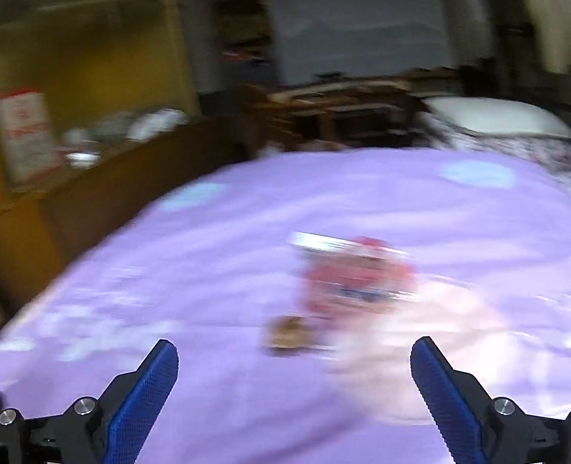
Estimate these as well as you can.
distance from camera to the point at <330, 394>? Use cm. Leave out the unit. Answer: 18.8
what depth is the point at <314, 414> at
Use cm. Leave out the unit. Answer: 17.6
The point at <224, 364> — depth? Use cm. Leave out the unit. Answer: 23.0
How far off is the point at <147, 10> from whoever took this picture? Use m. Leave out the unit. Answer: 1.139
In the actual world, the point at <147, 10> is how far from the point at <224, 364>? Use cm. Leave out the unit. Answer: 165.8
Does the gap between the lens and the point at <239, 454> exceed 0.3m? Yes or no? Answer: No.
